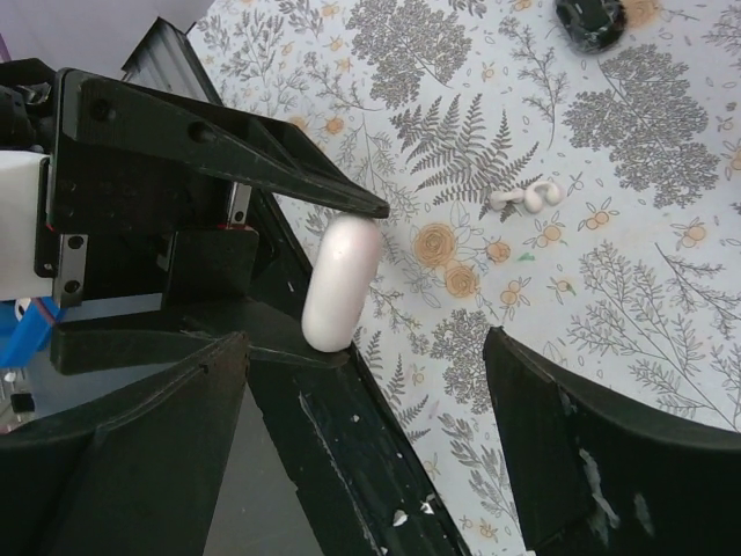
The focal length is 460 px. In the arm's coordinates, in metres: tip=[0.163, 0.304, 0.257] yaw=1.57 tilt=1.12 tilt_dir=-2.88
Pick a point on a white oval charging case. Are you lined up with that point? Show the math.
White oval charging case: at (349, 260)
Going straight down, the gripper lands at: (515, 356)
Offset right in the image ≈ -0.023 m
Offset up in the image ≈ 0.035 m
Image right, in the arm's axes = (cos(yaw), sin(yaw)) = (cos(1.57), sin(1.57)) = (0.001, 1.000)
Image up, in the arm's axes = (-sin(yaw), cos(yaw)) = (-1.000, 0.001)
Move = offset right × image right + offset up × image up = -0.023 × (0.001, 1.000) + 0.035 × (-1.000, 0.001) = (-0.035, -0.023) m
Target = tip + move = (0.163, 0.304) + (-0.035, -0.023) = (0.128, 0.281) m
Length of the move = √((-0.035)² + (-0.023)²) = 0.042 m
Lined up (within 0.02 m)? 0.042 ≥ 0.02, so no
